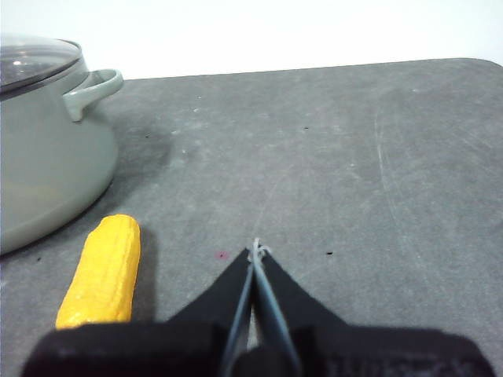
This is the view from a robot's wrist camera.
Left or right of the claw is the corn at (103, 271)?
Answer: left
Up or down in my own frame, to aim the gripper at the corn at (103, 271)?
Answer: down
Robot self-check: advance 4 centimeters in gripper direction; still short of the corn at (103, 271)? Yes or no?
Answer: yes
